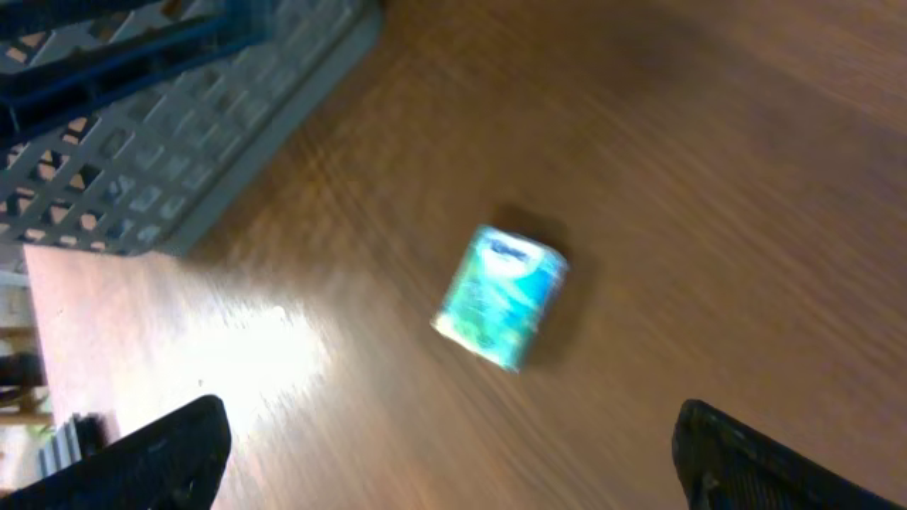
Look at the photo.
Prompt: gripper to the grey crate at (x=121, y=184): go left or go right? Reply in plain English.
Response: Aligning the TCP with the grey crate requires a shift to the left.

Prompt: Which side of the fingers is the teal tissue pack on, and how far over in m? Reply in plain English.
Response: I need to move sideways to line up with the teal tissue pack, and the move is 0.037 m to the right.

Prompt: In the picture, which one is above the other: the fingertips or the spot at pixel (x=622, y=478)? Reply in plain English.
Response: In the picture, the fingertips are above the spot at pixel (x=622, y=478).

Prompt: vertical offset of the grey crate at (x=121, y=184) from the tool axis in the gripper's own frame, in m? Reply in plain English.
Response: For the arm to point straight at the grey crate at (x=121, y=184), its up/down shift in the tool frame is 0.027 m down.

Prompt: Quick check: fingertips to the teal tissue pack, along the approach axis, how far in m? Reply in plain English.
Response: Projected onto the approach axis, the distance from the fingertips to the teal tissue pack comes to 0.178 m.

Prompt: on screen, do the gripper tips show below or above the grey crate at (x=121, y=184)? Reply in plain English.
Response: The gripper tips appear below the grey crate at (x=121, y=184) in the picture.

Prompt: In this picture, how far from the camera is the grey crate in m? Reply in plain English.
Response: The grey crate sits 0.352 m from the camera.

